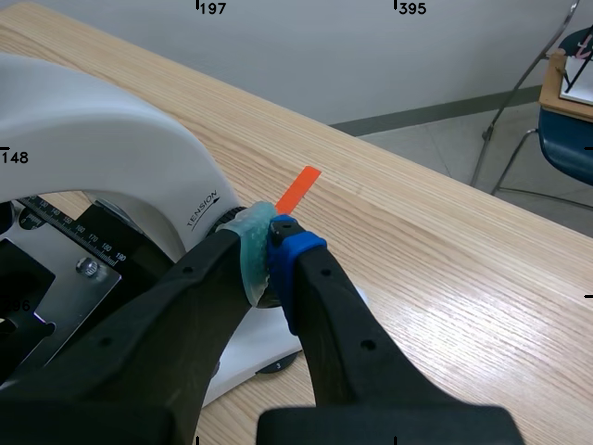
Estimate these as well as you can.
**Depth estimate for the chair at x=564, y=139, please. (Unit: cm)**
80.7 centimeters

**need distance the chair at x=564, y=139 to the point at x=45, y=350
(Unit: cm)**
98.8 centimeters

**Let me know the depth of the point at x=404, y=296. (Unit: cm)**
34.5 centimeters

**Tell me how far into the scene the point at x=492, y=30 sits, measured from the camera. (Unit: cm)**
112.5 centimeters

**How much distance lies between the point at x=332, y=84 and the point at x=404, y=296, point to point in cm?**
95.2 centimeters

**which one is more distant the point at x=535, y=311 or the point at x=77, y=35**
the point at x=77, y=35

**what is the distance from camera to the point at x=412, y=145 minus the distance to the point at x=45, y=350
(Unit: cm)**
122.2 centimeters

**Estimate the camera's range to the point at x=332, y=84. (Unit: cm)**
115.3 centimeters

